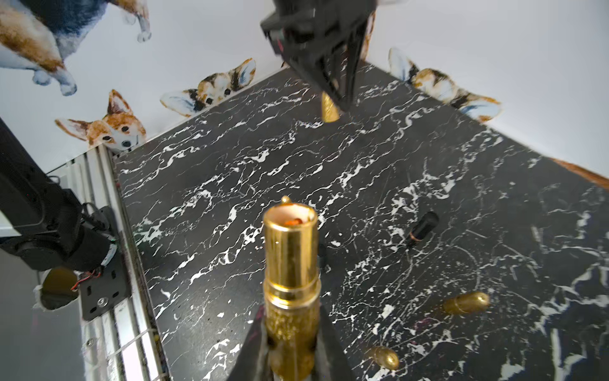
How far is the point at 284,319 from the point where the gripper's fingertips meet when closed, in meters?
0.032

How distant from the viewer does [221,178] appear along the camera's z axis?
455 millimetres

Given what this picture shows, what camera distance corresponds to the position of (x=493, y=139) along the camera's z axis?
1.420 feet

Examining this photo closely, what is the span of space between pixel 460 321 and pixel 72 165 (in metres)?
0.838

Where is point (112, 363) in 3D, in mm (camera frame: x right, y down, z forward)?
(-262, 228, 305)

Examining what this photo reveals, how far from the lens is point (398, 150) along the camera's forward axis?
17.53 inches

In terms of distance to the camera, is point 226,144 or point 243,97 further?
point 243,97

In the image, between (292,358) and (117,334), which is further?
(117,334)

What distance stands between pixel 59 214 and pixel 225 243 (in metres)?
0.224

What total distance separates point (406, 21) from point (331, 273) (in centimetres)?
57.7

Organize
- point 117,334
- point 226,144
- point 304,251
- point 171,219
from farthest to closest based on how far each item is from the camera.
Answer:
point 226,144 → point 171,219 → point 117,334 → point 304,251

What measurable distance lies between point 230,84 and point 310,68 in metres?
0.577

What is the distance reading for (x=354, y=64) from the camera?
0.667ft

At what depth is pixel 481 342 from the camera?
0.893 feet

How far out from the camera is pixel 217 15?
1.780ft

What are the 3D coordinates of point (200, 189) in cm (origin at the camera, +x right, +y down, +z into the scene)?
(-19.8, -0.6, 44.7)

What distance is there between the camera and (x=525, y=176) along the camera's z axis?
0.384 metres

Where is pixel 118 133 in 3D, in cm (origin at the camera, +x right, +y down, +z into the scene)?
(-47.2, -14.7, 56.7)

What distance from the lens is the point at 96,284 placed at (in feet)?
1.164

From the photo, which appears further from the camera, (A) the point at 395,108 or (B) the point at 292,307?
(A) the point at 395,108

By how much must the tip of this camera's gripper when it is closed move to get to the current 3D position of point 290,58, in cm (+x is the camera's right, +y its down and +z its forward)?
(-0.5, -16.3, 9.6)

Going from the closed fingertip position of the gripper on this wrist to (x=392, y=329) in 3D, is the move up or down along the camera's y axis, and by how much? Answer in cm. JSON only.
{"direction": "down", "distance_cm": 12.3}

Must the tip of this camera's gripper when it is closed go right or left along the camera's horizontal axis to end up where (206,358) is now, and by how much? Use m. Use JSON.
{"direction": "left", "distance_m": 0.123}

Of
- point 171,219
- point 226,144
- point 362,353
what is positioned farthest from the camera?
point 226,144

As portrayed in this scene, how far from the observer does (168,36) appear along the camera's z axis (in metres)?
0.511

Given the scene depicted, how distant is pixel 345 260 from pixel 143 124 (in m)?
0.625

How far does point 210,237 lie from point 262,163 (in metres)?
0.176
